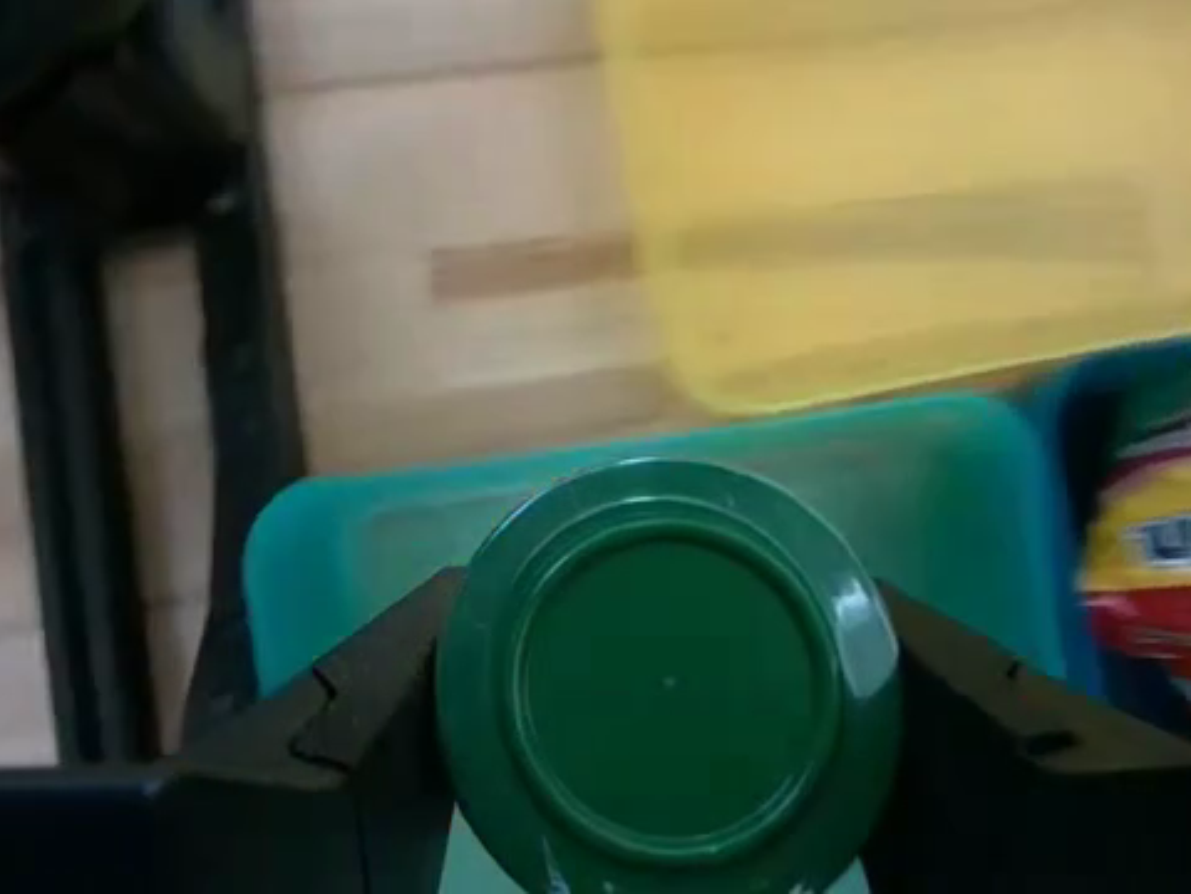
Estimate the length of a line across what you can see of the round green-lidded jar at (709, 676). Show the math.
Actual span ≈ 4.3 cm
Edge pixels: (440, 676), (896, 676)
Span in the image = 896 - 440 = 456 px
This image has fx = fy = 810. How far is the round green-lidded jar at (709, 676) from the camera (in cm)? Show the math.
Depth = focal length × actual span / span in the image = 810 × 4.3 / 456 = 7.6 cm
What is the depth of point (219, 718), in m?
0.182
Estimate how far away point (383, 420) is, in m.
0.253
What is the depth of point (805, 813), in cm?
7.3
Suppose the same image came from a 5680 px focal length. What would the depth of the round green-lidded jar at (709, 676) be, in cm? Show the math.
Depth = focal length × actual span / span in the image = 5680 × 4.3 / 456 = 53.6 cm
